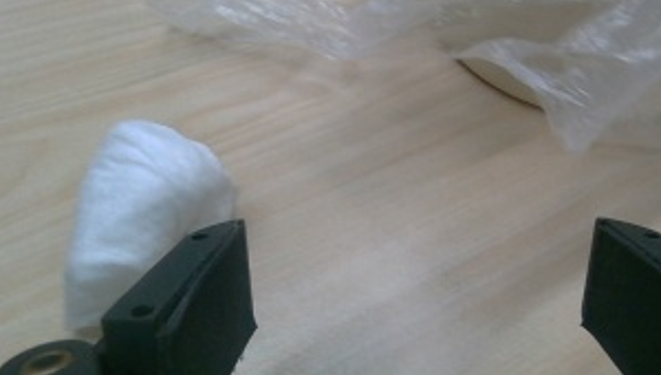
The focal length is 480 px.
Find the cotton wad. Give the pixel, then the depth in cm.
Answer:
(142, 212), 12.8 cm

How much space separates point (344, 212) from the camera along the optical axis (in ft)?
0.55

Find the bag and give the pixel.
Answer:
[611,43]

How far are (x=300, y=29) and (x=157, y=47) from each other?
6.0cm

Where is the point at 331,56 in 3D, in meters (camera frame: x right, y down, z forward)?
(0.001, -0.056, 0.209)

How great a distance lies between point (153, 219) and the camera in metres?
0.13

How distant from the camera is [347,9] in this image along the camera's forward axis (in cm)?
22.6

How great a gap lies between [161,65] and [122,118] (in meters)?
0.03

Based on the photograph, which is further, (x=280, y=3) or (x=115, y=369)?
(x=280, y=3)

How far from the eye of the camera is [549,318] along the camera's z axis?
14.5cm

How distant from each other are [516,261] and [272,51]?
13.1 cm

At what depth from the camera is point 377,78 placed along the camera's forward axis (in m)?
0.20

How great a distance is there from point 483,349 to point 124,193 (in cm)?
11.1

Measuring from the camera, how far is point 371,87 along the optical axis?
7.88 inches

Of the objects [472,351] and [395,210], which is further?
[395,210]

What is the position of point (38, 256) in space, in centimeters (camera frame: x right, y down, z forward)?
(-9.1, 2.2, 15.6)

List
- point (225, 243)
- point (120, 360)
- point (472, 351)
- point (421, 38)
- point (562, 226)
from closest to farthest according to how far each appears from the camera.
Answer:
point (120, 360)
point (225, 243)
point (472, 351)
point (562, 226)
point (421, 38)

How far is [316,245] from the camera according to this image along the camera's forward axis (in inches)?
6.25

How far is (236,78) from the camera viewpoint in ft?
0.66
